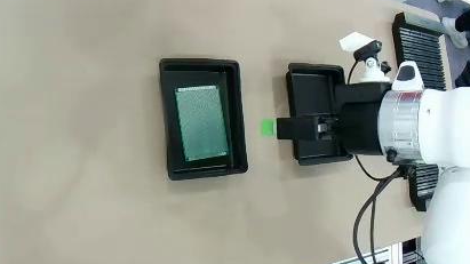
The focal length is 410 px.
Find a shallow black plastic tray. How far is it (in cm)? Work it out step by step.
Pixel: (178, 73)
Opposite edges: (165, 119), (241, 113)
Span in the image = √((241 - 165)² + (119 - 113)²) = 76 px
Real span ≈ 12.7 cm
Distance = focal length · real span / span in the image = 410 · 12.7 / 76 = 68.5 cm
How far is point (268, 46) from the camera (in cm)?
73.1
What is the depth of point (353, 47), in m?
0.47
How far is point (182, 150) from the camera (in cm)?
65.8
